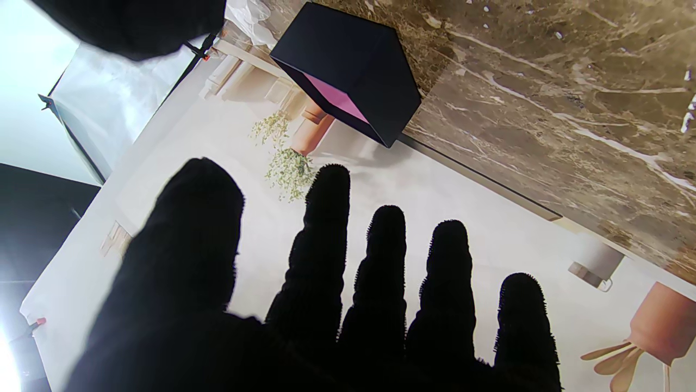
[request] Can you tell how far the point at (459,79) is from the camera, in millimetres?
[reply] 285 mm
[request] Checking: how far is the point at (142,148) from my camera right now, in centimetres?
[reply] 106.7 cm
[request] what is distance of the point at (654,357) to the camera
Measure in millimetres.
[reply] 418 mm
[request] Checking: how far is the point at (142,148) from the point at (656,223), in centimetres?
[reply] 133.2 cm
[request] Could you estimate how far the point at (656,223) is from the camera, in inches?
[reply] 11.5 in
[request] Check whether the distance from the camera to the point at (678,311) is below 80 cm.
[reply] yes
